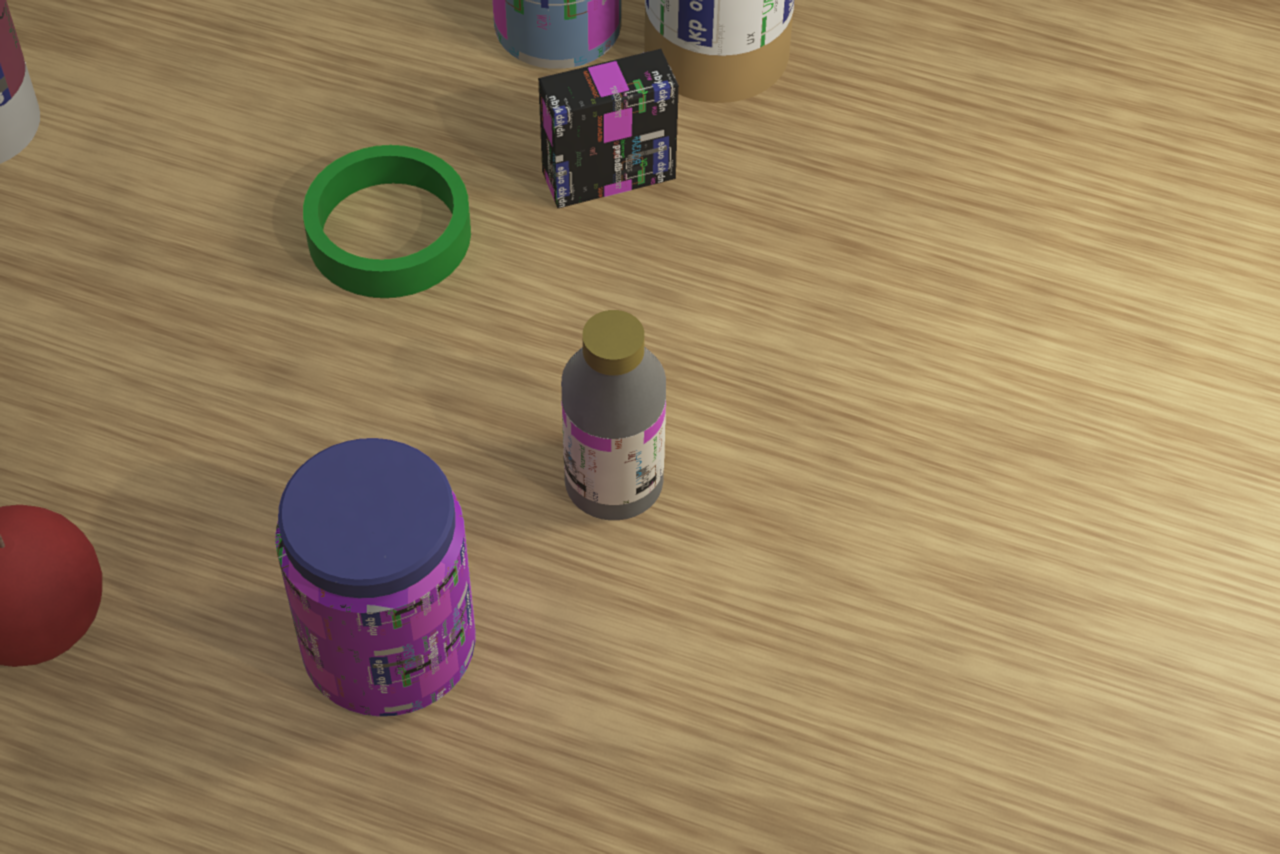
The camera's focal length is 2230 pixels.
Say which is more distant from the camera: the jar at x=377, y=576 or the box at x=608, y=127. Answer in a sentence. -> Measured from the camera, the farther of the jar at x=377, y=576 and the box at x=608, y=127 is the box.
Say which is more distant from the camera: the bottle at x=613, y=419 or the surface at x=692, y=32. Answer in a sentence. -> Measured from the camera, the farther of the bottle at x=613, y=419 and the surface at x=692, y=32 is the surface at x=692, y=32.
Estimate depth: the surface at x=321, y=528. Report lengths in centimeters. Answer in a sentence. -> The distance between the lens and the surface at x=321, y=528 is 100.5 cm.
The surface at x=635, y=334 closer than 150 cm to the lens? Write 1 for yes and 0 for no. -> 1
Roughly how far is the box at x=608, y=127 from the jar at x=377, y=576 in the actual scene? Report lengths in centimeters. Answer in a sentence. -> Measured point to point, the box at x=608, y=127 and the jar at x=377, y=576 are 35.3 cm apart.
